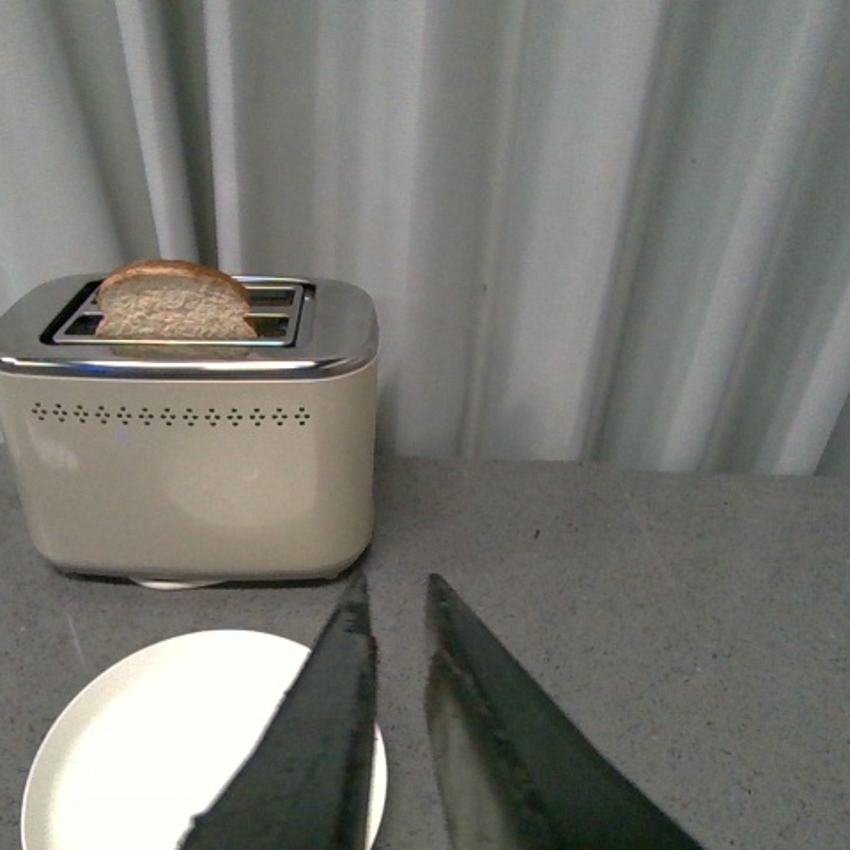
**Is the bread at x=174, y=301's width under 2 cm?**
Nope.

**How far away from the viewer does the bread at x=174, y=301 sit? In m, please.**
0.428 m.

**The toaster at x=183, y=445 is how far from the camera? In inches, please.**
17.2 in.

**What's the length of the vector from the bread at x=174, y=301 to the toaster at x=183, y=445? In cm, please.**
8.8 cm.

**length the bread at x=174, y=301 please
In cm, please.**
9.3 cm.

